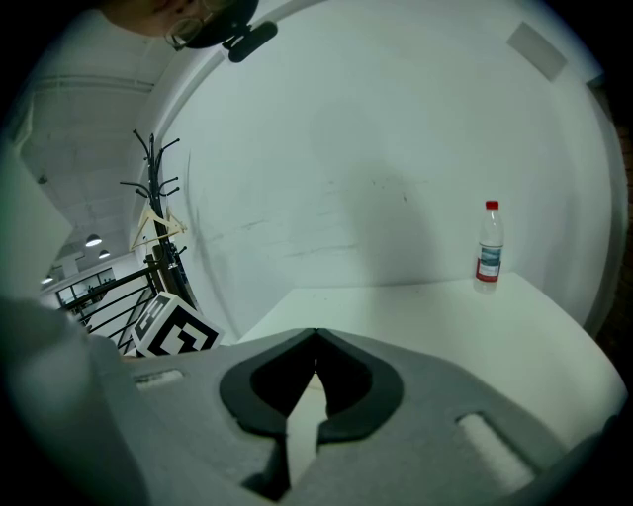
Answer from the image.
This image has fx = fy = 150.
1. distance camera pixel (224, 215)
(A) 44.9 inches (B) 26.2 inches
B
2. Which of pixel (226, 274) and pixel (208, 288) is at the greater distance from the camera?
(A) pixel (208, 288) (B) pixel (226, 274)
A
3. how far away is pixel (395, 138) from the camera in this shot
(A) 27.8 inches (B) 19.2 inches (C) 13.3 inches
C
